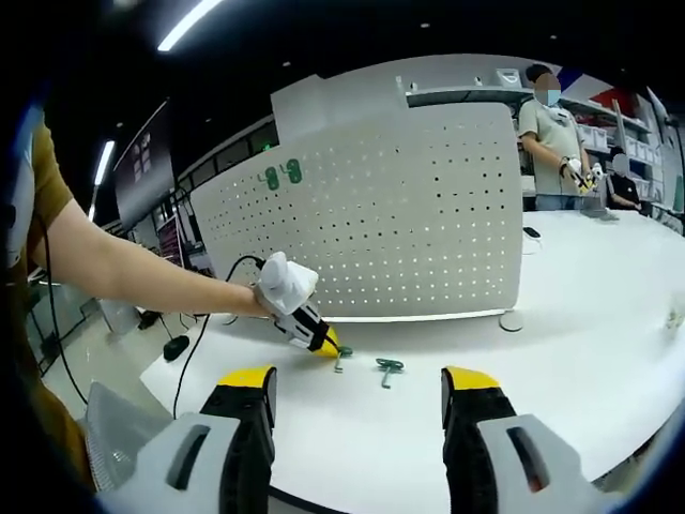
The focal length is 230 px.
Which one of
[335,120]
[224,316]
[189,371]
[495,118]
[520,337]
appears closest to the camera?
[495,118]

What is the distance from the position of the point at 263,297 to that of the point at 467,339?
0.325 meters

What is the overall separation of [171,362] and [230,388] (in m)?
0.567

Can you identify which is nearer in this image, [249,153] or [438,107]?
[438,107]

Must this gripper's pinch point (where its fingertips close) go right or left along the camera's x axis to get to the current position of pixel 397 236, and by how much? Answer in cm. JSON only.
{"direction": "right", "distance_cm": 5.8}

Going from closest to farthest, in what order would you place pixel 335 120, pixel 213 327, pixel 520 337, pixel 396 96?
pixel 520 337 → pixel 213 327 → pixel 396 96 → pixel 335 120

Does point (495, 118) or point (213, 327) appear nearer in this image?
point (495, 118)

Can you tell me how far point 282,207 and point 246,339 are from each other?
0.315 meters

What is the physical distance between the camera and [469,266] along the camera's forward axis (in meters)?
0.347

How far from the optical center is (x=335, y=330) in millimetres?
447

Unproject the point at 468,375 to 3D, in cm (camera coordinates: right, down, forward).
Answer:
(4.8, 4.8, 8.0)

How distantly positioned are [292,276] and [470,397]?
252 mm

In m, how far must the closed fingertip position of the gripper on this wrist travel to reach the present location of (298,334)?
0.220

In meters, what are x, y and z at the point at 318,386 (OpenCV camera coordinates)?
(-0.058, 0.191, 0.315)

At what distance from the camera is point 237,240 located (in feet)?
1.539

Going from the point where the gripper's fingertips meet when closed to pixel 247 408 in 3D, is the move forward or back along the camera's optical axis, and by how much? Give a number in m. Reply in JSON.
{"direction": "back", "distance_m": 0.063}

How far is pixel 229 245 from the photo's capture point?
1.588 feet

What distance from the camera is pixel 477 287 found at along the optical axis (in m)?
0.357

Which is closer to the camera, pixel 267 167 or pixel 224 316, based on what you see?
pixel 267 167

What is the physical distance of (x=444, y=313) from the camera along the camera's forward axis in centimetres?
39.7

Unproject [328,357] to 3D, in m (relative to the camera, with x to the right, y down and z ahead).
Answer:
(-0.048, 0.165, 0.375)

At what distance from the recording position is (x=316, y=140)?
33.1 cm

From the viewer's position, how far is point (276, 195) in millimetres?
396

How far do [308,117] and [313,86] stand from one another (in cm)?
46.6

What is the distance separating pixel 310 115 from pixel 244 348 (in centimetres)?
288.0

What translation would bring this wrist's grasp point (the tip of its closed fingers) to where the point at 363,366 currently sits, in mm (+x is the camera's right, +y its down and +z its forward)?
(2, 110, 212)

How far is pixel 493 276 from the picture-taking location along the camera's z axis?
13.42 inches
